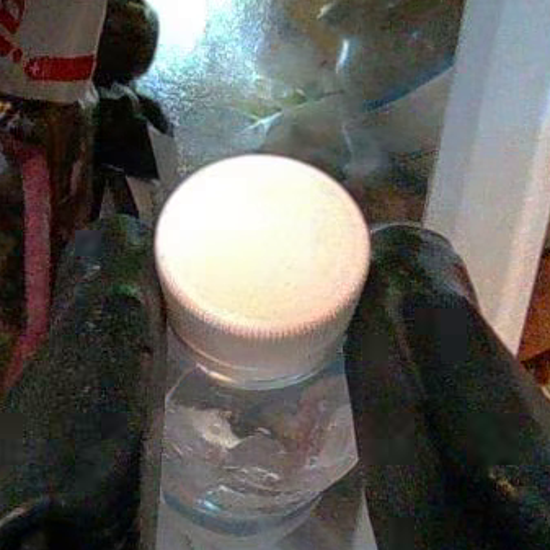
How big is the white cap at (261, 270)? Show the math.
Physical span ≈ 3.1 cm
Edge pixels: (261, 155), (261, 385)
Span in the image = 385 − 155 = 230 px
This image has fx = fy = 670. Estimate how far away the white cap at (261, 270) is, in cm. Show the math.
Distance from the camera = focal length × physical span / span in the image = 670 × 3.1 / 230 = 9.0 cm
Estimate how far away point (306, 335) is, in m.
0.081
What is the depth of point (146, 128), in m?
0.391
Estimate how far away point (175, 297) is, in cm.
8.3
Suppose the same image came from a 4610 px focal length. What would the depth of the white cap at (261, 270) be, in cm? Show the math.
Distance from the camera = focal length × physical span / span in the image = 4610 × 3.1 / 230 = 62.1 cm
